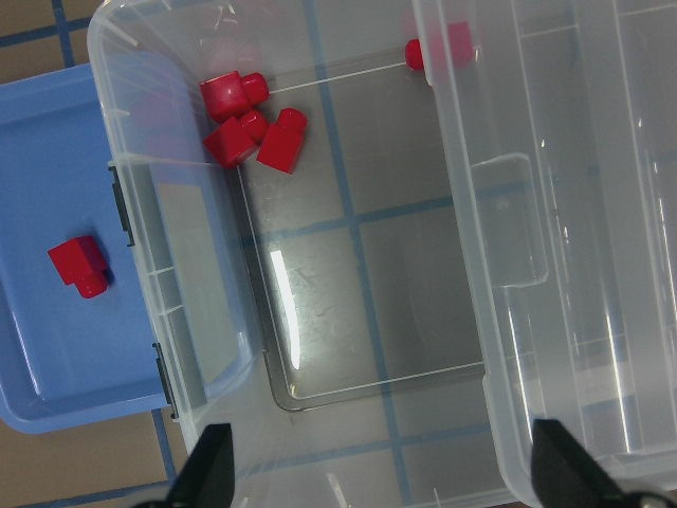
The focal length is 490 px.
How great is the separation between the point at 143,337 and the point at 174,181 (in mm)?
204

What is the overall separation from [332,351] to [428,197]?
18.1cm

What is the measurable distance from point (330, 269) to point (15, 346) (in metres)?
0.33

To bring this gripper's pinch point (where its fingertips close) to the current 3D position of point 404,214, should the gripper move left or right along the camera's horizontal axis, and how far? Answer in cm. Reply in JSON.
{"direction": "right", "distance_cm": 5.0}

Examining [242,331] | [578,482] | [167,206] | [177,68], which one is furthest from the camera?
[242,331]

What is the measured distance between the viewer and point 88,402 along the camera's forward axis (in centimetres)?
49.6

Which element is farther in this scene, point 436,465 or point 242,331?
point 436,465

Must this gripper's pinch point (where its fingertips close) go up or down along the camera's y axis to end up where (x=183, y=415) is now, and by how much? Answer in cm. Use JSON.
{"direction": "down", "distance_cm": 5.0}

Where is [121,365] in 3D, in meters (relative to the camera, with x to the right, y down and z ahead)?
(-0.226, 0.113, 0.504)

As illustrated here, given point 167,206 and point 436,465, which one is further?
point 436,465

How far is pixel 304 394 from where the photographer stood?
50.0 centimetres

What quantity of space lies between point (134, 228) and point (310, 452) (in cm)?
30.6

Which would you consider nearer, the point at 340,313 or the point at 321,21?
the point at 321,21

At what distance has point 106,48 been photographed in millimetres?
311

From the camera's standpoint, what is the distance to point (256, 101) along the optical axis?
450mm

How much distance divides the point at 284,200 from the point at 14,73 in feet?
0.95

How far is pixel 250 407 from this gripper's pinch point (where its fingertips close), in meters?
0.30

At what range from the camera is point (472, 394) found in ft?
1.63

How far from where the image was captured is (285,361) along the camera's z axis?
0.50 metres

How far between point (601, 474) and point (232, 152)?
0.40 m

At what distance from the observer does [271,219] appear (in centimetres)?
48.3

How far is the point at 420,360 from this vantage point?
1.622 feet

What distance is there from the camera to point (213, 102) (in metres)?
0.44

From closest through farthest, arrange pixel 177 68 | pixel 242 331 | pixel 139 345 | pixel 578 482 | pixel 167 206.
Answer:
pixel 578 482 → pixel 167 206 → pixel 177 68 → pixel 242 331 → pixel 139 345

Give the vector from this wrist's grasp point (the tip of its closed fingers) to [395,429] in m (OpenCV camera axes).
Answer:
(0.043, 0.120, 0.341)

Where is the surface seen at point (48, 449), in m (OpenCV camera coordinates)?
(-0.309, 0.204, 0.516)

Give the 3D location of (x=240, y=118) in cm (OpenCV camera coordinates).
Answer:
(-9.2, -12.6, 44.8)
